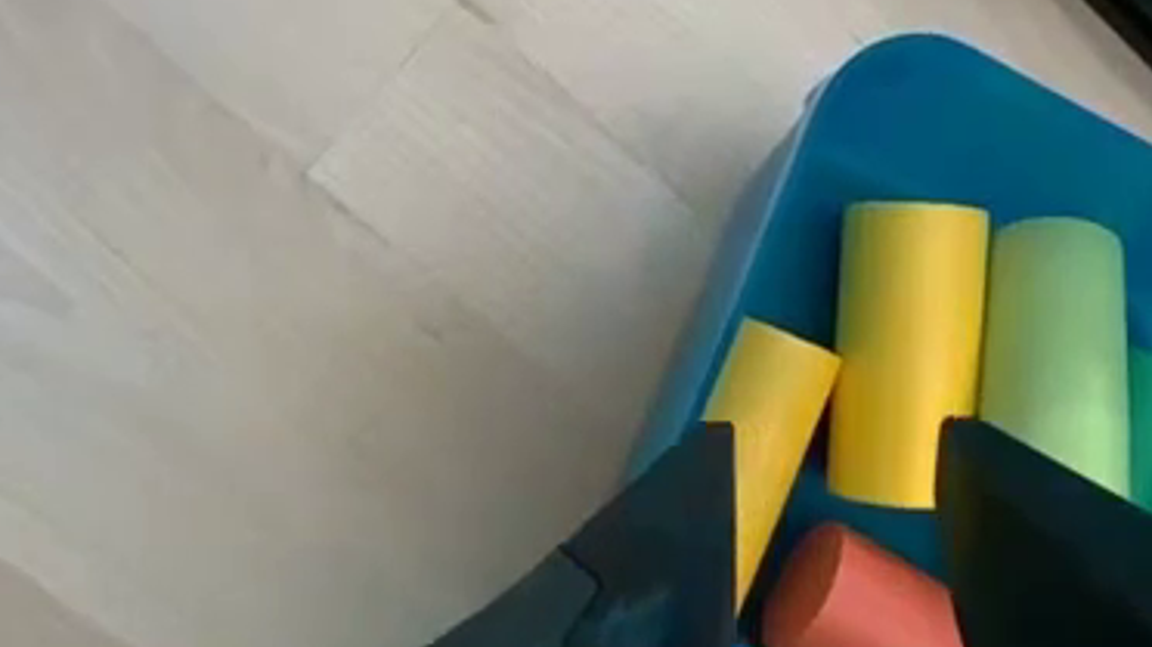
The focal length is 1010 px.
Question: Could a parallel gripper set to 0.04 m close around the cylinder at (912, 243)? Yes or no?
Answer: yes

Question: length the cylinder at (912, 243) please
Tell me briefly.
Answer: I'd put the cylinder at (912, 243) at 0.061 m.

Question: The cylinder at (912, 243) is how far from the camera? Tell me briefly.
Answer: Roughly 0.203 m from the viewpoint.

